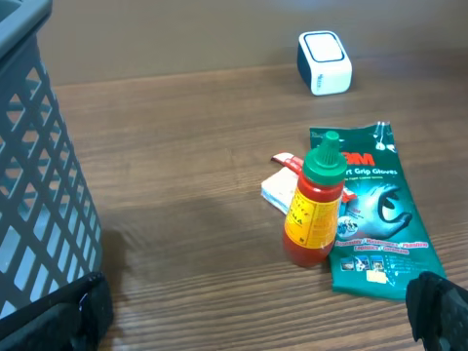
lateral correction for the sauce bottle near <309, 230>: right
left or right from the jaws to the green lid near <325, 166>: right
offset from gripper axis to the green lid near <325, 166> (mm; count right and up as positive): (+55, -46)
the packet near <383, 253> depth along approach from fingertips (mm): 229
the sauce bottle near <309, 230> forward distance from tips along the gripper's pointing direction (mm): 203
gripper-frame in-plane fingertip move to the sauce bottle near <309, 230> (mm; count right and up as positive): (+47, -125)
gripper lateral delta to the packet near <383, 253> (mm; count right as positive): +143
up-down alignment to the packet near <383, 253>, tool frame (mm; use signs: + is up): -176
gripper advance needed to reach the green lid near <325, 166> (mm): 192
